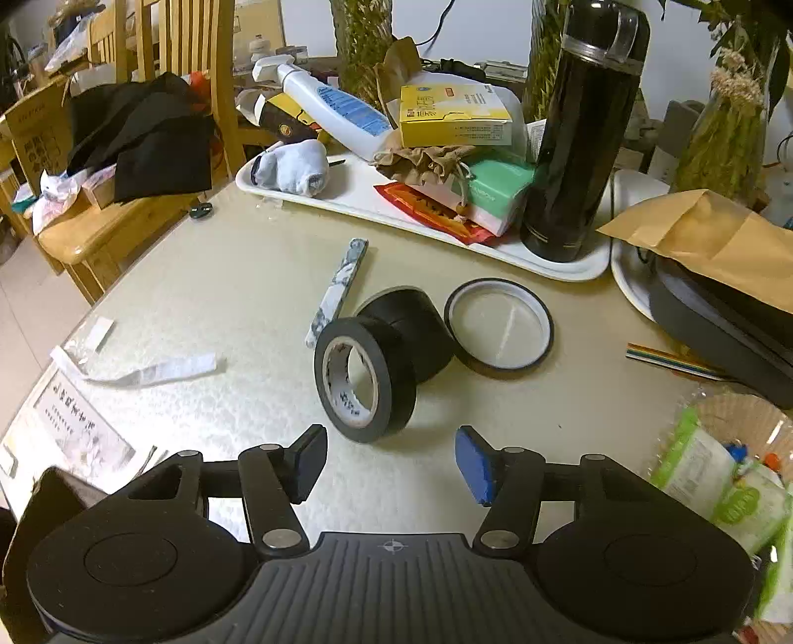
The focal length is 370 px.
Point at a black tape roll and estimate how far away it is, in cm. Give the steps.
Position in the image: (381, 345)
Opposite edges: (346, 318), (383, 435)
Apparent size = √((383 - 346)² + (435 - 318)²) = 123 px
Actual size ≈ 6.6 cm
Distance = focal length × actual size / apparent size = 370 × 6.6 / 123 = 19.9 cm
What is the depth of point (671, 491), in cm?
15.9
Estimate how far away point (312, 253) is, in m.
0.327
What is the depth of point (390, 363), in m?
0.183
